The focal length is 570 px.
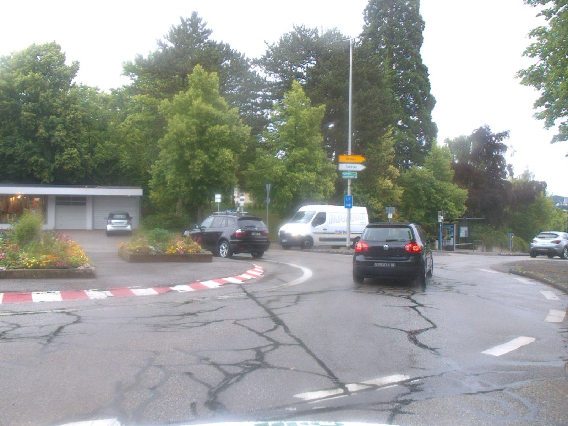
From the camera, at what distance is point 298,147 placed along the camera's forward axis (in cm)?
4127

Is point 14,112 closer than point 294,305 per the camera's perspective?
No

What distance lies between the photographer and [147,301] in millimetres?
10318

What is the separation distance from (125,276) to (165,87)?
32316 mm

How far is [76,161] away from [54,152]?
5.25 metres

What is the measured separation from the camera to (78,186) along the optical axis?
49.9 m

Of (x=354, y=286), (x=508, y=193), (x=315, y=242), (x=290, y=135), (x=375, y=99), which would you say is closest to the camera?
(x=354, y=286)

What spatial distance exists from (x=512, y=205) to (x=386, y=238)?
47.1m

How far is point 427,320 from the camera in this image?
8924mm

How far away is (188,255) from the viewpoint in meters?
17.4

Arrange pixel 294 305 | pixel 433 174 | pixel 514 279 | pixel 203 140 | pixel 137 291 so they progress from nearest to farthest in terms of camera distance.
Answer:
1. pixel 294 305
2. pixel 137 291
3. pixel 514 279
4. pixel 203 140
5. pixel 433 174

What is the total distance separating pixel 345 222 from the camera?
32.3 meters

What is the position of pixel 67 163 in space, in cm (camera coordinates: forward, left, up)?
(5554, 2120, 464)

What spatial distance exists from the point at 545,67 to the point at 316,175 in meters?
26.7

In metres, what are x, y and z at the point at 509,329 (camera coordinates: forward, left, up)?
(8.25, -3.21, -1.59)

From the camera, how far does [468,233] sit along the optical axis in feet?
182

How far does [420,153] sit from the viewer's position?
62.2 m

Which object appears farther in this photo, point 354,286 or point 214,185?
point 214,185

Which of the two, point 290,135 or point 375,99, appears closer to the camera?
point 290,135

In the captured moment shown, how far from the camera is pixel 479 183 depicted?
57246 mm

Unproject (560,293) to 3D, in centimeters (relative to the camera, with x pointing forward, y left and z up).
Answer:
(1251, -594, -164)

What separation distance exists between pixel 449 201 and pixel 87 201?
98.9ft

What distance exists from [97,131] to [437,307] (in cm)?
6045
